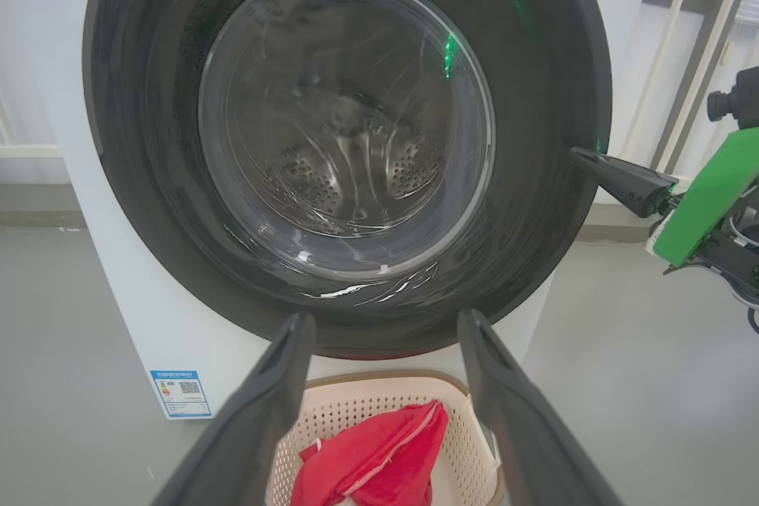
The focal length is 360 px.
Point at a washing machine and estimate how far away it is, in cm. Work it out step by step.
Position in the image: (317, 142)
Opposite edges: (82, 208), (587, 208)
Span in pixels = 587 - 82 = 505 px
Physical span: about 55.9 cm
Distance = focal length * physical span / span in pixels = 360 * 55.9 / 505 = 39.8 cm
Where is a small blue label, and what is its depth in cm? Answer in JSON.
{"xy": [178, 386], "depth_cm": 56.9}
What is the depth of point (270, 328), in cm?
48.0
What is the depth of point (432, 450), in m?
0.486
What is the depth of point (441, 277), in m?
0.473
